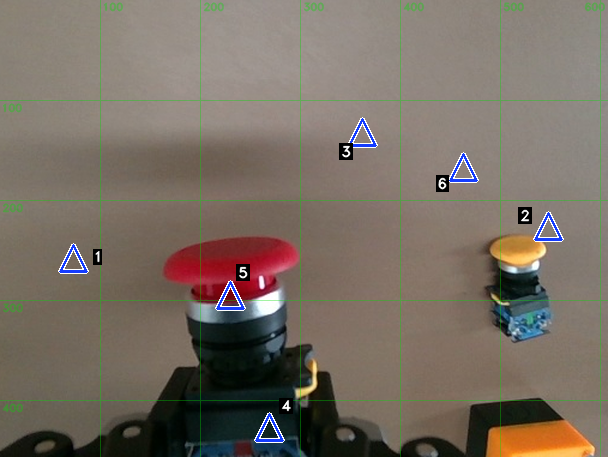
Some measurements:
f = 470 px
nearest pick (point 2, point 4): point 4
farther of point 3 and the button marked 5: point 3
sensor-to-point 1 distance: 33 centimetres
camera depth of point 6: 36 centimetres
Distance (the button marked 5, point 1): 25 centimetres
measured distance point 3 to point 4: 25 centimetres
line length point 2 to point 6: 9 centimetres
